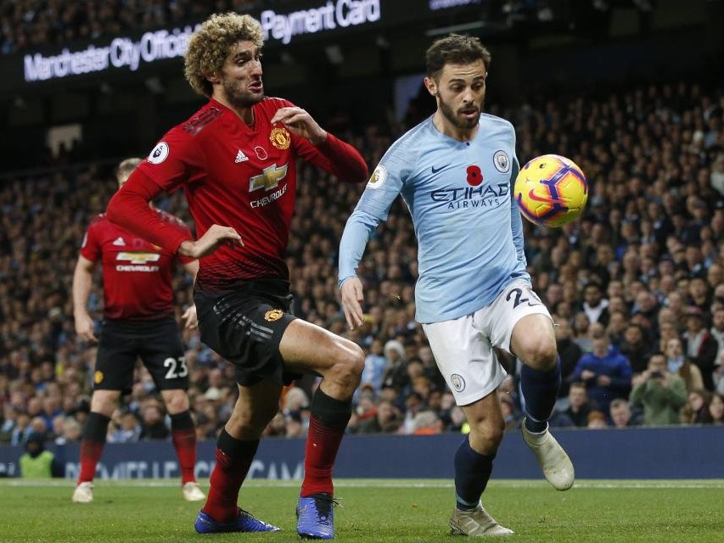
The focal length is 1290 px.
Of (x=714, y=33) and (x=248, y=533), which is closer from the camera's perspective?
(x=248, y=533)

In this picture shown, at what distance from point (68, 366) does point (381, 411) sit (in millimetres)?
8139

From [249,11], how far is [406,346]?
8361mm

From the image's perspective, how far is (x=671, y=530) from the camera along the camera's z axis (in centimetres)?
586

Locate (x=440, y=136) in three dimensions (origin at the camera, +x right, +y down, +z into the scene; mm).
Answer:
(380, -659, 6265)

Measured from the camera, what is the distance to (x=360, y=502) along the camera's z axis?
9.27 metres

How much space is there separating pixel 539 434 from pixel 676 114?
43.0 feet

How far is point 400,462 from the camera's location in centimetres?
1425

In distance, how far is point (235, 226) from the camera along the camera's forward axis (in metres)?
6.14

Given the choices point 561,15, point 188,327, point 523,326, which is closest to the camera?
point 523,326

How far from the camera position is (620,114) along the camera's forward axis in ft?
63.1

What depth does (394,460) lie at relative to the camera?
14327 millimetres

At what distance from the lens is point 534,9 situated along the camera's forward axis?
63.4 feet

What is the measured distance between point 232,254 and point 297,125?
2.30 ft

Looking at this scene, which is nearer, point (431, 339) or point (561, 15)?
point (431, 339)

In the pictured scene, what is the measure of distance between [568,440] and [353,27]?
1069cm

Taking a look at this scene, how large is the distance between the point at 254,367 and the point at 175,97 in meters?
25.5

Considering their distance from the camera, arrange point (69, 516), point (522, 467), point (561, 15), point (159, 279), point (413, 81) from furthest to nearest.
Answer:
point (413, 81) → point (561, 15) → point (522, 467) → point (159, 279) → point (69, 516)

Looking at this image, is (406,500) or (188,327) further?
(406,500)

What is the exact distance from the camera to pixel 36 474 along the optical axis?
56.0ft

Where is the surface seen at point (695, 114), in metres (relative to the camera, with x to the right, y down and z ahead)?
(4.59, -2.16, 17.67)

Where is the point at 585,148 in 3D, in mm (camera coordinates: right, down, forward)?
(3227, -1773, 18584)

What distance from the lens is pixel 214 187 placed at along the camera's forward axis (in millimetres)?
6123
